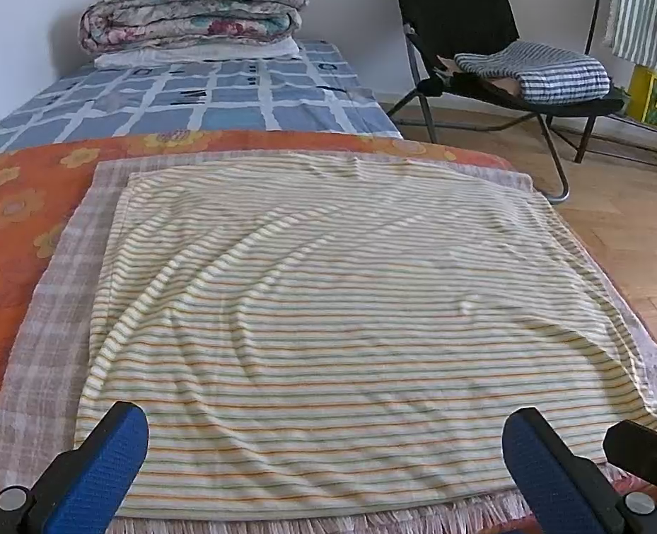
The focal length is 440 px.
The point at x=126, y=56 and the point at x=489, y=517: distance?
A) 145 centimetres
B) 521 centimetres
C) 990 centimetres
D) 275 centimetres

A) 145 centimetres

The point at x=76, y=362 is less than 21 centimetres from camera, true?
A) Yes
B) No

B) No

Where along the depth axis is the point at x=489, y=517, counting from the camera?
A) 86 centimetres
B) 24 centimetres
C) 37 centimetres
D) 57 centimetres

B) 24 centimetres

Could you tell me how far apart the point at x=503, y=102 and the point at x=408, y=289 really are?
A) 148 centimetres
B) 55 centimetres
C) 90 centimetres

C) 90 centimetres

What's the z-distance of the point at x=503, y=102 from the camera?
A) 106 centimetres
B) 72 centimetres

A) 106 centimetres

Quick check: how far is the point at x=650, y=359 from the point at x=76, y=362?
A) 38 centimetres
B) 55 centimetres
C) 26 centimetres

B) 55 centimetres

